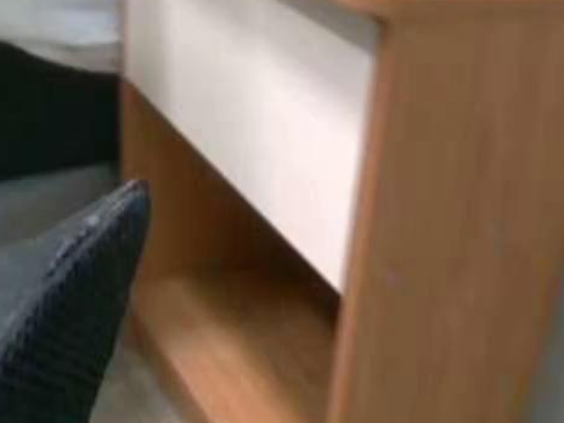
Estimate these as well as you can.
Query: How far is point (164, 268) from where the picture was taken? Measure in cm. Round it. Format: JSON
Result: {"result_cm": 76}
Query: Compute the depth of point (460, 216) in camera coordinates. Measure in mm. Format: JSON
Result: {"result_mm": 416}
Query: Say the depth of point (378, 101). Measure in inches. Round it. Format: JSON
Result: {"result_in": 13}
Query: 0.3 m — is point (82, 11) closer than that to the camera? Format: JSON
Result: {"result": false}
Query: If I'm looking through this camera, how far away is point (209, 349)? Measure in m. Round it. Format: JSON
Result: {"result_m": 0.71}
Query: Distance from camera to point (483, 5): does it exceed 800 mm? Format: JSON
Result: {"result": false}
